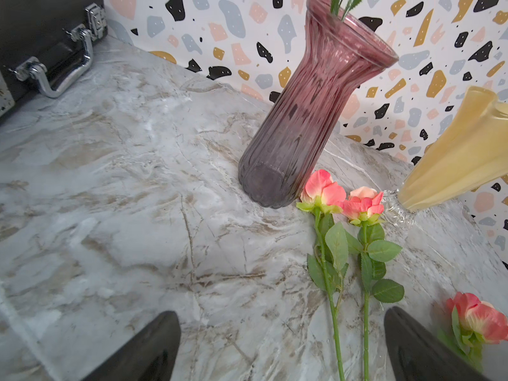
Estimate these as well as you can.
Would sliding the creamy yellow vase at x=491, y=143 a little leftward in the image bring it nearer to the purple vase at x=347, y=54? yes
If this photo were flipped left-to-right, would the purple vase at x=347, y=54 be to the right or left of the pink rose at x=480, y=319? right
